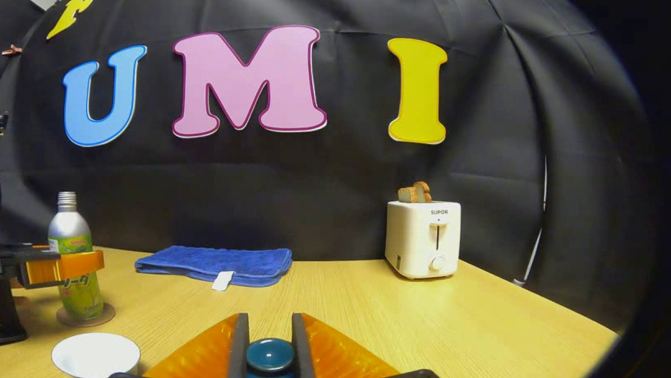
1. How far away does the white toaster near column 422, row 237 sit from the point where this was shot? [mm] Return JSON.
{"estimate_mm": 484}
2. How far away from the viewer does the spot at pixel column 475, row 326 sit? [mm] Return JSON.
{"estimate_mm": 279}
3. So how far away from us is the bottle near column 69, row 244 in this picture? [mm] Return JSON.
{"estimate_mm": 190}
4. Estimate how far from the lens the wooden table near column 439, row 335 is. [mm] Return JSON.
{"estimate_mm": 271}
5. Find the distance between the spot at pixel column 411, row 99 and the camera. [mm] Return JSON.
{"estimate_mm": 600}
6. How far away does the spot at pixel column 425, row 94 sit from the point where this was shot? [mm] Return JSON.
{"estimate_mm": 598}
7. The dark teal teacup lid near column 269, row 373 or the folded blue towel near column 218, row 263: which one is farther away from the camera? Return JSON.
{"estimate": "folded blue towel"}
